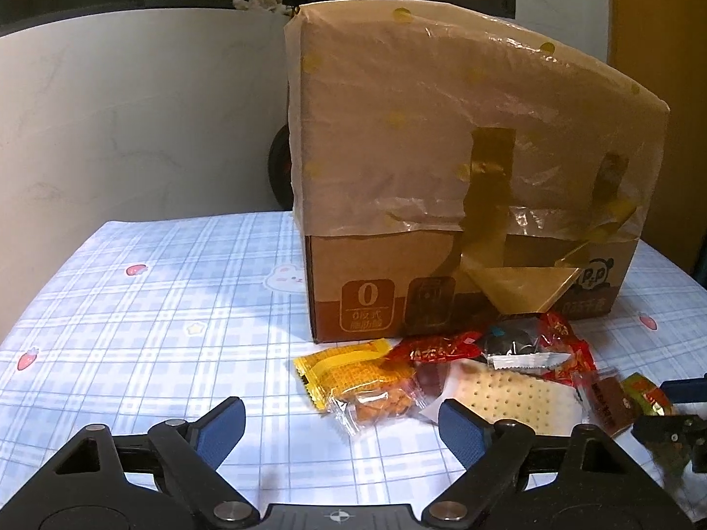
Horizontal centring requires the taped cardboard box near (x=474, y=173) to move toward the left.
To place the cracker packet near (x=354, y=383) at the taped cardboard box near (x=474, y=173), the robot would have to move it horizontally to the right in the image.
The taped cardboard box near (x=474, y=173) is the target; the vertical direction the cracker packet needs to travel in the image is up.
